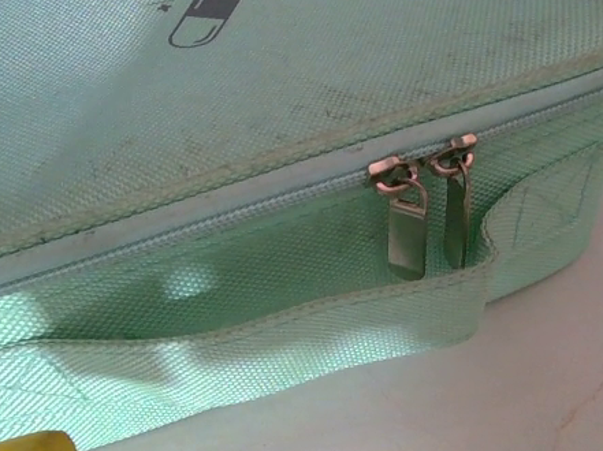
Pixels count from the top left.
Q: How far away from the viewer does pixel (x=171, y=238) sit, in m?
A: about 0.118 m
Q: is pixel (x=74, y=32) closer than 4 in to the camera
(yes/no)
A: no
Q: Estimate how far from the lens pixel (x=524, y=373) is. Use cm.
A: about 16.7 cm
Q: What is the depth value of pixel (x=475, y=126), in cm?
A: about 12.3 cm
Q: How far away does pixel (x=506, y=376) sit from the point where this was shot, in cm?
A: about 16.8 cm
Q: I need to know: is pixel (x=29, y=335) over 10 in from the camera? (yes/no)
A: no
